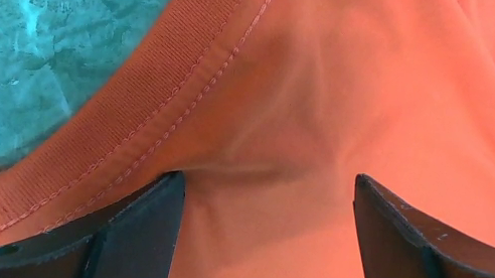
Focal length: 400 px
Test item: indicate whether the orange cloth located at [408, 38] is located left or right of the gripper. -> Right
What is the projected distance from the fingertips to the orange cloth along the approach direction? -> ~7.0 centimeters
